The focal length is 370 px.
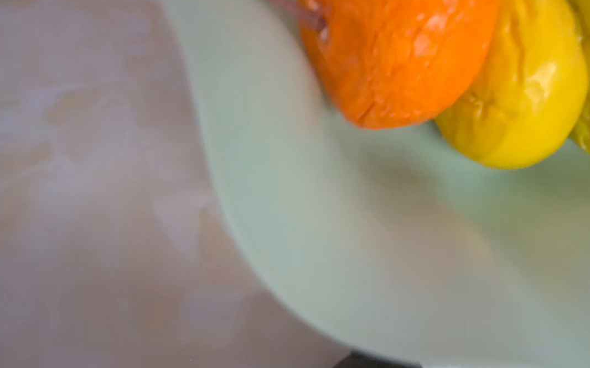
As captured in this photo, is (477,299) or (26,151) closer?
(477,299)

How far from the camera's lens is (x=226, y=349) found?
0.11 m

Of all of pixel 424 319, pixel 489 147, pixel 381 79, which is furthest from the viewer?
pixel 489 147

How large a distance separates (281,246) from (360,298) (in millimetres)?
16

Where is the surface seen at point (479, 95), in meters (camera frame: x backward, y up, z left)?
(-0.097, 0.023, -0.050)

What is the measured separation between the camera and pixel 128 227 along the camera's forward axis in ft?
0.36

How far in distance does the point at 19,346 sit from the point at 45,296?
0.040 ft

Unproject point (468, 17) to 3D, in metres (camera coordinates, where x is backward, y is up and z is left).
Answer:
(-0.075, 0.032, -0.036)

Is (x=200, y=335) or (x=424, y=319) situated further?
(x=200, y=335)

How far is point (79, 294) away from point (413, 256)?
86 millimetres

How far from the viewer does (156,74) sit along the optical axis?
117 mm

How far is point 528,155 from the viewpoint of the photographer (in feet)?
0.33

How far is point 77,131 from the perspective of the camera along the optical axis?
0.11 m

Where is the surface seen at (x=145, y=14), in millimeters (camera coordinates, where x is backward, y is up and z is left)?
(-119, 43, 39)

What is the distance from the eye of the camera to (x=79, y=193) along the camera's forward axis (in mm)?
109

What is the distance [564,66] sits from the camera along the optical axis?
0.09 meters

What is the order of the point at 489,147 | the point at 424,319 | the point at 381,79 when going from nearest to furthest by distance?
1. the point at 424,319
2. the point at 381,79
3. the point at 489,147

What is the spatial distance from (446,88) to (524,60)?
2.6 centimetres

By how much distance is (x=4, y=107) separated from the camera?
0.11 metres

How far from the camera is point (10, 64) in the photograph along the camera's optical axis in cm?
11.1

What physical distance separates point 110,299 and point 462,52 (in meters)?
0.10

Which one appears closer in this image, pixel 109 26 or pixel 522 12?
pixel 522 12

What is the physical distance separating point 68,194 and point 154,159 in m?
0.02
